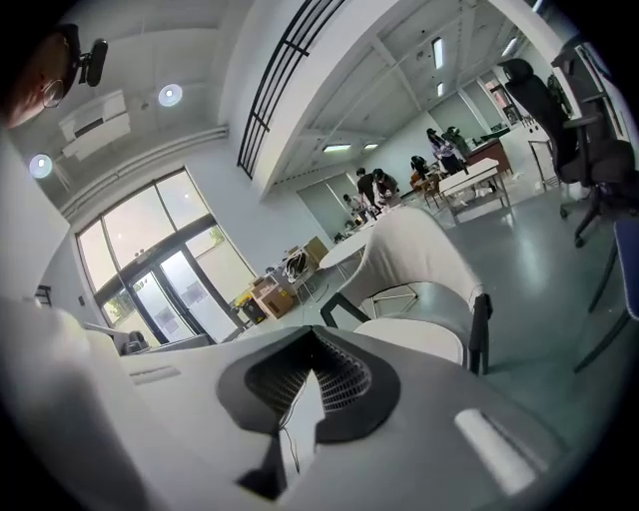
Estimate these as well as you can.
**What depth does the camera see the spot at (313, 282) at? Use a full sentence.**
The z-distance from the camera to the spot at (313, 282) is 3.142 meters.

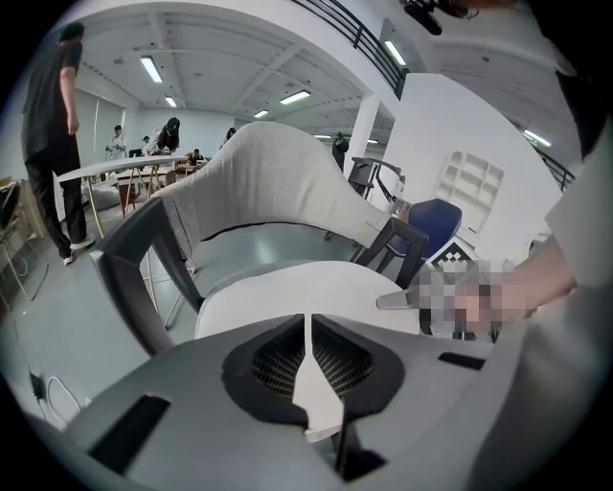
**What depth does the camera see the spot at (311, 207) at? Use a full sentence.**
The z-distance from the camera to the spot at (311, 207) is 0.415 meters.

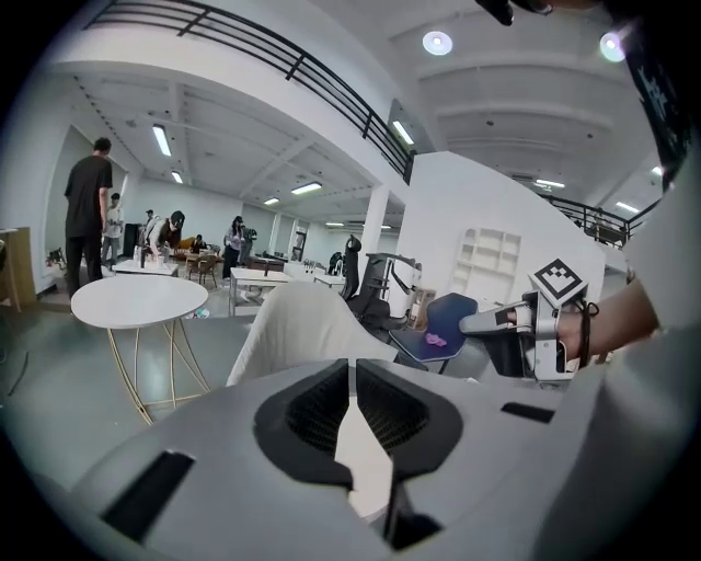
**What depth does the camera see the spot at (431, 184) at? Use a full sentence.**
The z-distance from the camera to the spot at (431, 184) is 3.015 meters.

